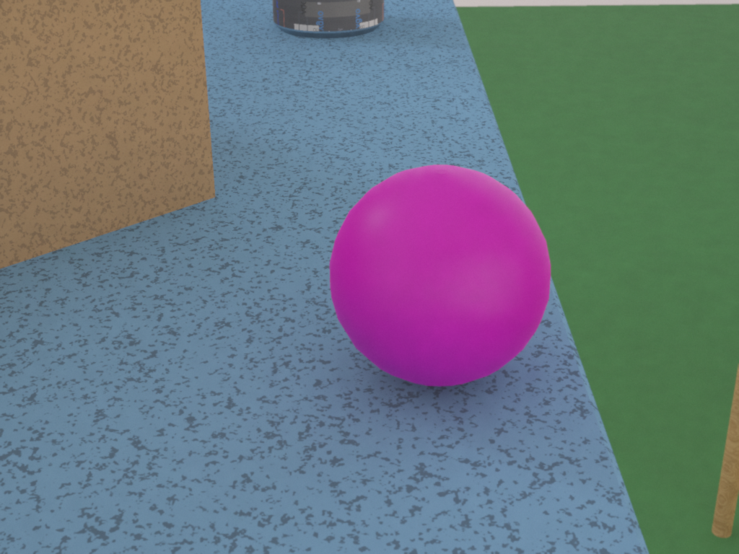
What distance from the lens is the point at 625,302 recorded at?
2.298 metres

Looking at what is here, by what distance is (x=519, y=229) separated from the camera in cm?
26.2

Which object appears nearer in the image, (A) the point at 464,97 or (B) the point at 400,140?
(B) the point at 400,140

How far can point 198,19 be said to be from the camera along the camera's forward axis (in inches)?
14.86

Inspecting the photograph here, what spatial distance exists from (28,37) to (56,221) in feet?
0.203

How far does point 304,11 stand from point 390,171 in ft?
0.727

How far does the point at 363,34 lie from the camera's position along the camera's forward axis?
0.634 metres

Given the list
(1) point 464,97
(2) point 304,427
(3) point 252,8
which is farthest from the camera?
(3) point 252,8

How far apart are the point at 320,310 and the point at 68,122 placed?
0.350 feet

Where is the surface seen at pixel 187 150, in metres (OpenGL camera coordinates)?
(-0.066, 0.046, -0.392)

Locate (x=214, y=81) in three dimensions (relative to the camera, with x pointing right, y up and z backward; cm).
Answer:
(-7.8, 9.9, -54.9)

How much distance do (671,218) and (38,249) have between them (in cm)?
249.9

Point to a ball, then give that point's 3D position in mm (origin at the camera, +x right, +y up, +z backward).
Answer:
(439,275), at (16, 0, -253)

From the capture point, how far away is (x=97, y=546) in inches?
9.06

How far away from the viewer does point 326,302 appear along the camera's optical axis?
1.082 ft

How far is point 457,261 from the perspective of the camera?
25.3 centimetres

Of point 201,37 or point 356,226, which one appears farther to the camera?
point 201,37

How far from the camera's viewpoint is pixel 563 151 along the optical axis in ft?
10.333
